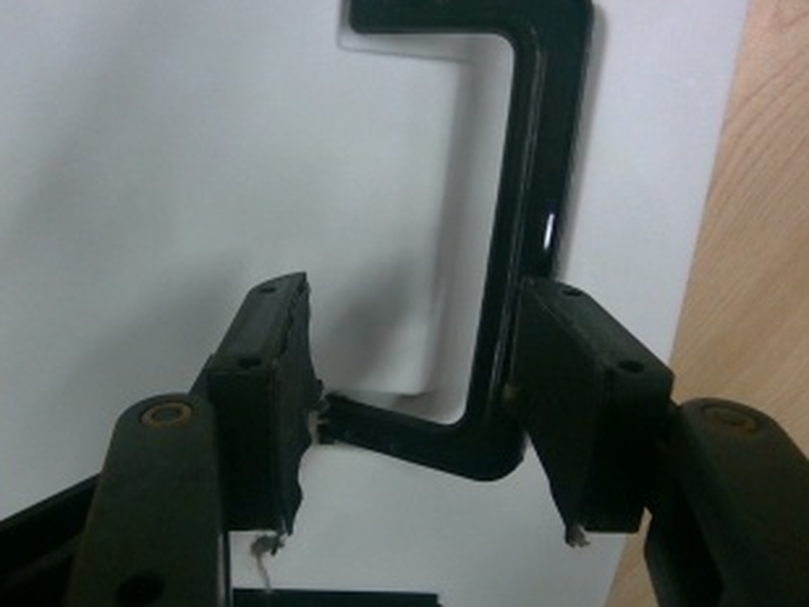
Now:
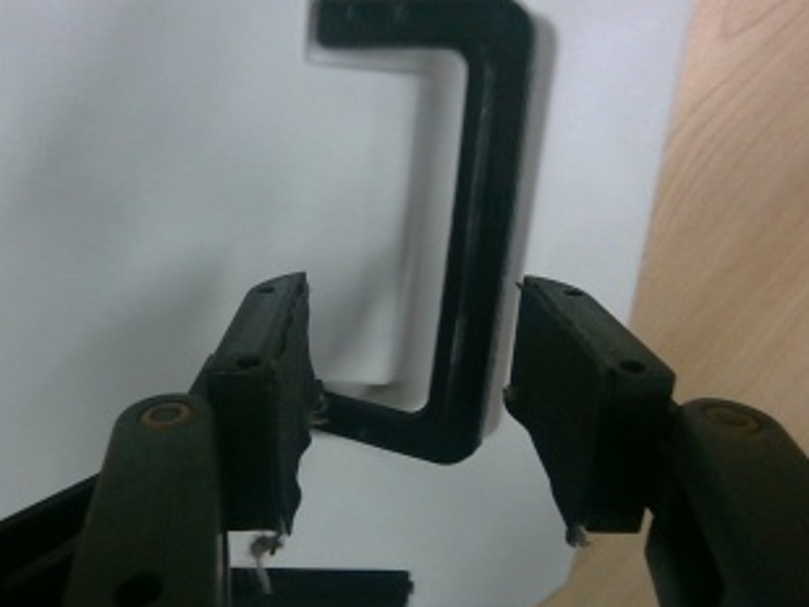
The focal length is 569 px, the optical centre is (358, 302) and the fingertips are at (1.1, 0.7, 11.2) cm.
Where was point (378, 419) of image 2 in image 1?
[409, 432]
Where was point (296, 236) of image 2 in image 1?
[321, 240]
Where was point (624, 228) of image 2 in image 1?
[673, 229]
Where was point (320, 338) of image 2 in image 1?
[339, 343]
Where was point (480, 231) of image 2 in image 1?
[526, 230]
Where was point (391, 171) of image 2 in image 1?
[427, 167]
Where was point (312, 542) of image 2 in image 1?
[335, 561]
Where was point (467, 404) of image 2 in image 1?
[510, 417]
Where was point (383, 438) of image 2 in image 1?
[414, 452]
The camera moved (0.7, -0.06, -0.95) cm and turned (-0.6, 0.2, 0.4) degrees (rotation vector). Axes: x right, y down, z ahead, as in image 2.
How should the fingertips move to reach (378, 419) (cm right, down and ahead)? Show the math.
Match in image 1: (409, 432)
Lens distortion: small
Corrected for the turn = (409, 432) rotated by (0.6, -0.2, -0.4) degrees = (408, 425)
Parallax in x = 408 − 378 = 30 px
Pixels from centre = 408 − 358 = 50 px
Depth = (focal length × move right − pixels from centre × move ahead) ÷ parallax = (569 × 0.7 − 50 × (-0.95)) ÷ 30 = (398.3 − (-47.5)) ÷ 30 = 445.8 ÷ 30 = 14.9 cm
Right of the camera = (x − centre x) × depth ÷ focal length = (378 − 358) × 14.9 ÷ 569 = 0.5 cm
Down from the camera = (y − centre y) × depth ÷ focal length = (419 − 302) × 14.9 ÷ 569 = 3.1 cm
Offset = (right, down, depth) − fingertips = (0.5, 3.1, 14.9) − (1.1, 0.7, 11.2) = (-0.6, 2.4, 3.7) cm
Between the fingers? no
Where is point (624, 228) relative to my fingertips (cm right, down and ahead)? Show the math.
Match in image 1: (673, 229)
Lens distortion: small
Corrected for the turn = (673, 229) rotated by (0.6, -0.2, -0.4) degrees = (670, 221)
Parallax in x = 670 − 624 = 46 px
Pixels from centre = 670 − 358 = 312 px
Depth = (focal length × move right − pixels from centre × move ahead) ÷ parallax = (569 × 0.7 − 312 × (-0.95)) ÷ 46 = (398.3 − (-296.4)) ÷ 46 = 694.7 ÷ 46 = 15.1 cm
Right of the camera = (x − centre x) × depth ÷ focal length = (624 − 358) × 15.1 ÷ 569 = 7.1 cm
Down from the camera = (y − centre y) × depth ÷ focal length = (228 − 302) × 15.1 ÷ 569 = -2.0 cm
Offset = (right, down, depth) − fingertips = (7.1, -2.0, 15.1) − (1.1, 0.7, 11.2) = (6.0, -2.7, 3.9) cm
Between the fingers? no
